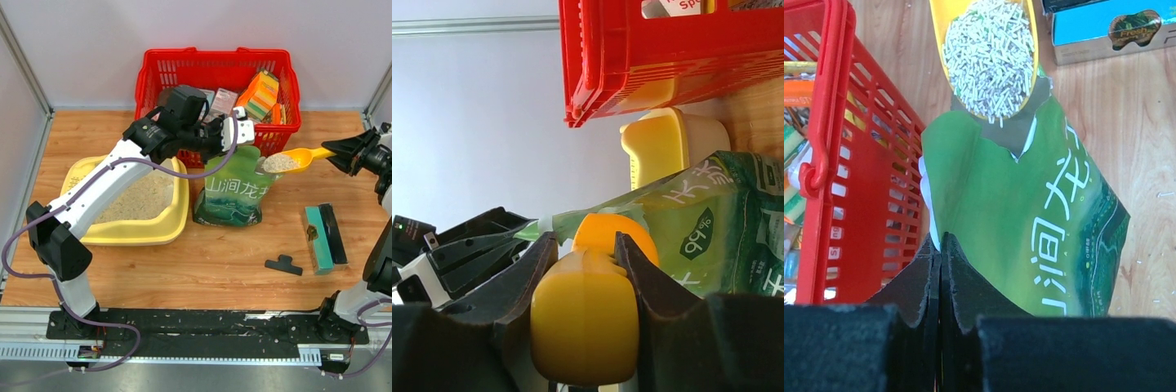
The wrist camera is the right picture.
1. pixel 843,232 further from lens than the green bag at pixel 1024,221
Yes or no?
Yes
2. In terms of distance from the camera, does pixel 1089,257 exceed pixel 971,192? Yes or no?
Yes
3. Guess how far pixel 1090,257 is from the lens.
Around 0.277 m
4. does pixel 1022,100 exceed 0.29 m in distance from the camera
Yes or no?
No
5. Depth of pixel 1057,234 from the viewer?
Around 0.242 m
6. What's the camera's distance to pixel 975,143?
Around 0.169 m
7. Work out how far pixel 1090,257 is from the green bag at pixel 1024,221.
Around 0.093 m
